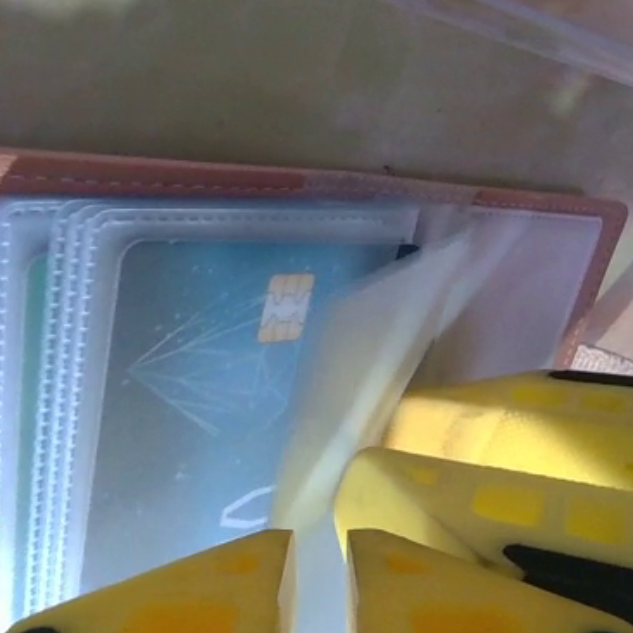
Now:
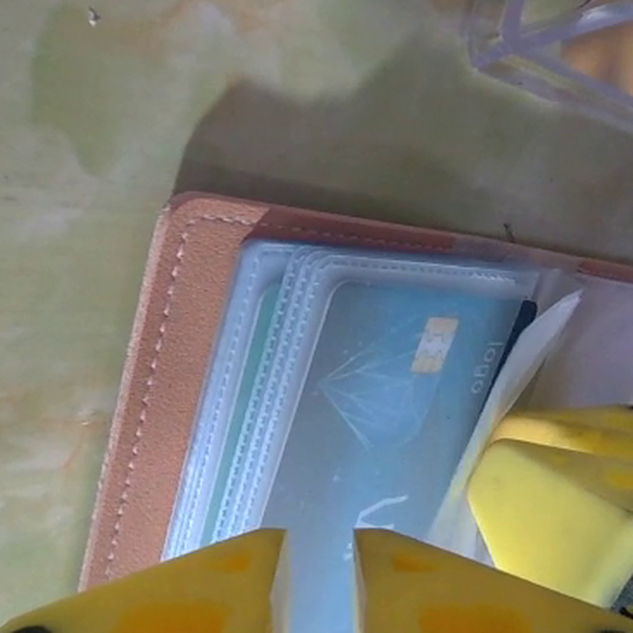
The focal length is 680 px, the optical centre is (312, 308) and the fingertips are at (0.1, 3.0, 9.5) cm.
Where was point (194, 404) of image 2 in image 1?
out of view
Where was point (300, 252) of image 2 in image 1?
[68, 209]
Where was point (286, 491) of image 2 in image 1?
[111, 498]
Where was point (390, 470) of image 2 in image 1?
[255, 457]
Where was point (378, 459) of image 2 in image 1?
[236, 447]
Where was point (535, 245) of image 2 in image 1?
[419, 177]
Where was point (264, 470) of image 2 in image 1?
[74, 478]
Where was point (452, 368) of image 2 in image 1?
[316, 332]
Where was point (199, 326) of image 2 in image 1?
out of view
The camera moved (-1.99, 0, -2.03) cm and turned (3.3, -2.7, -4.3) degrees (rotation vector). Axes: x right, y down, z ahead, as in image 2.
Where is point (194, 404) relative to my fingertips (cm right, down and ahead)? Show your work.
Match in image 1: out of view, so can't triangulate
Depth by eye ≈ 10.6 cm
Right of the camera = (x - centre x) * depth / focal length = (194 - 312) * 10.6 / 680 = -1.8 cm
Down from the camera = (y - centre y) * depth / focal length = (404 - 308) * 10.6 / 680 = 1.5 cm
Offset = (right, down, depth) - fingertips = (-1.8, 1.5, 10.6) - (0.1, 3.0, 9.5) = (-1.9, -1.5, 1.1) cm
If I closed now, would that point be between the fingertips? no
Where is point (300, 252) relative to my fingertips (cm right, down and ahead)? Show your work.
Match in image 1: (68, 209)
Lens distortion: small
With the camera's turn undone = (68, 209) rotated by (-3.3, 2.7, 4.3) degrees = (112, 234)
Shift in x = 112 - 300 = -188 px
Pixels from centre = 112 - 312 = -200 px
Depth = (focal length * move right - pixels from centre * move ahead) / shift = (680 * (-1.99) - (-200) * (-2.03)) / (-188) = (-1353.2 - 406) / (-188) = -1759.2 / (-188) = 9.4 cm
Right of the camera = (x - centre x) * depth / focal length = (300 - 312) * 9.4 / 680 = -0.2 cm
Down from the camera = (y - centre y) * depth / focal length = (252 - 308) * 9.4 / 680 = -0.8 cm
Offset = (right, down, depth) - fingertips = (-0.2, -0.8, 9.4) - (0.1, 3.0, 9.5) = (-0.3, -3.8, -0.1) cm
If I closed now, would that point be between the fingertips? no
